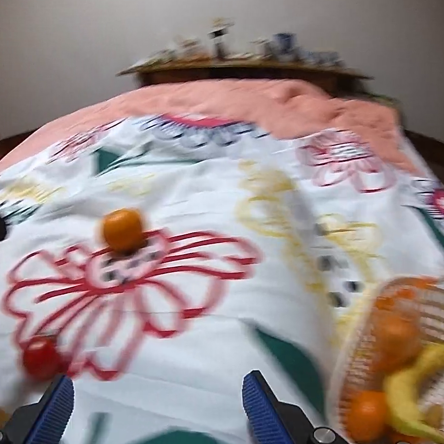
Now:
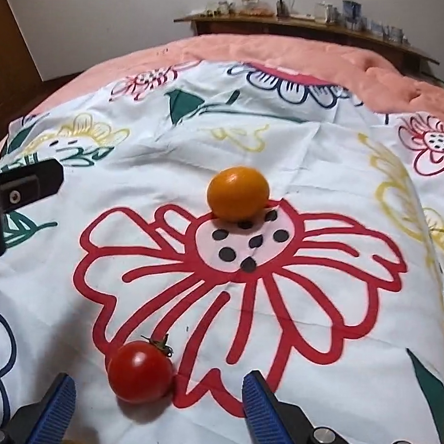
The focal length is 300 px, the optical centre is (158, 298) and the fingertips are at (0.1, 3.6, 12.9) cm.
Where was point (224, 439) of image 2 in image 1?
[95, 397]
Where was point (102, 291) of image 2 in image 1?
[22, 309]
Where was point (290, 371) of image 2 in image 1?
[143, 346]
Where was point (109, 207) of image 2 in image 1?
[31, 252]
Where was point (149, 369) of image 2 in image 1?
[44, 352]
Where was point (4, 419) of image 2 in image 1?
out of view
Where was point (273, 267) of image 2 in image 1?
[140, 279]
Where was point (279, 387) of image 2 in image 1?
[134, 357]
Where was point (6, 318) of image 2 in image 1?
out of view
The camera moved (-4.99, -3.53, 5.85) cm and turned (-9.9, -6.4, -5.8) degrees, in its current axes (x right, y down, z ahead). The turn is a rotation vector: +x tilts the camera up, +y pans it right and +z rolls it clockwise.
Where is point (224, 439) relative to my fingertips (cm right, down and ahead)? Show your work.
Match in image 1: (95, 397)
Lens distortion: too large to triangulate
Estimated depth: about 11.2 cm
Right of the camera: about 2.7 cm
Down from the camera: about 5.9 cm
From the fingertips = (right, down, depth) - fingertips = (2.7, 5.9, 11.2) - (0.1, 3.6, 12.9) = (2.6, 2.3, -1.7) cm
Would the fingertips close on that exact spot? maybe
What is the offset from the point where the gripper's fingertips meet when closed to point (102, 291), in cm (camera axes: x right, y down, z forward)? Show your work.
Match in image 1: (22, 309)
Lens distortion: large, but it mostly cancels out here
With the camera's turn undone = (22, 309) rotated by (9.9, 6.4, 5.8) degrees = (61, 246)
Disparity in y = 246 - 291 = -45 px
Pixels from centre = 246 - 298 = -52 px
Depth = (focal length * move down - pixels from centre * move ahead) / disparity = (300 * (-3.53) - (-52) * 5.85) / (-45) = (-1059 - (-304.2)) / (-45) = -754.8 / (-45) = 16.8 cm
Right of the camera = (x - centre x) * depth / focal length = (102 - 158) * 16.8 / 300 = -3.1 cm
Down from the camera = (y - centre y) * depth / focal length = (291 - 298) * 16.8 / 300 = -0.4 cm
From the fingertips = (right, down, depth) - fingertips = (-3.1, -0.4, 16.8) - (0.1, 3.6, 12.9) = (-3.2, -4.0, 3.9) cm
Would the fingertips close on that exact spot? no
